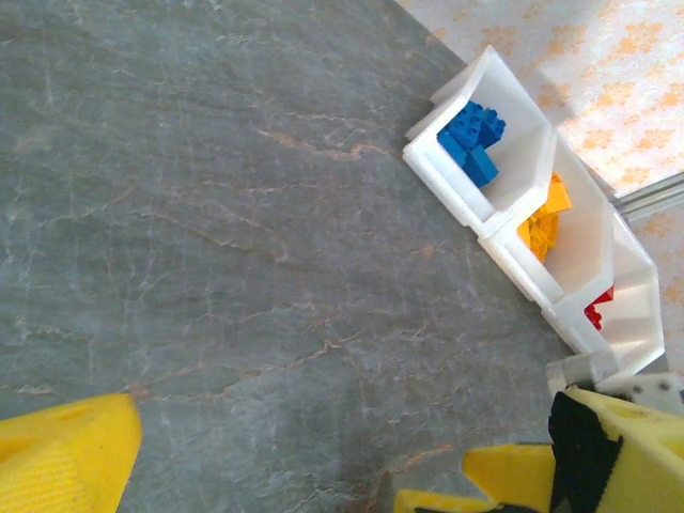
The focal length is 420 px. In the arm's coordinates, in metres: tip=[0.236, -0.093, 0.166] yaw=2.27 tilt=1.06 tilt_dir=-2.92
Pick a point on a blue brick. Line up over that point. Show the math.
Blue brick: at (450, 144)
Going straight down, the gripper lands at: (147, 435)
Error right in the image ≈ 0.233 m
Error up in the image ≈ 0.271 m
Image right, in the arm's axes = (cos(yaw), sin(yaw)) = (cos(2.27), sin(2.27)) = (-0.644, 0.765)
Image up, in the arm's axes = (-sin(yaw), cos(yaw)) = (-0.765, -0.644)
Move = error right × image right + error up × image up = 0.233 × (-0.644, 0.765) + 0.271 × (-0.765, -0.644) = (-0.357, 0.004) m
New position = tip + move = (0.236, -0.093) + (-0.357, 0.004) = (-0.121, -0.089) m
Length of the move = √((-0.357)² + 0.004²) = 0.357 m
Lined up to begin with (within 0.02 m)? 0.357 ≥ 0.02, so no
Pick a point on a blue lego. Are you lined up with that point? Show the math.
Blue lego: at (478, 168)
Going straight down, the gripper lands at: (147, 435)
Error right in the image ≈ 0.276 m
Error up in the image ≈ 0.261 m
Image right, in the arm's axes = (cos(yaw), sin(yaw)) = (cos(2.27), sin(2.27)) = (-0.644, 0.765)
Image up, in the arm's axes = (-sin(yaw), cos(yaw)) = (-0.765, -0.644)
Move = error right × image right + error up × image up = 0.276 × (-0.644, 0.765) + 0.261 × (-0.765, -0.644) = (-0.377, 0.043) m
New position = tip + move = (0.236, -0.093) + (-0.377, 0.043) = (-0.141, -0.050) m
Length of the move = √((-0.377)² + 0.043²) = 0.379 m
Lined up (within 0.02 m)? 0.379 ≥ 0.02, so no
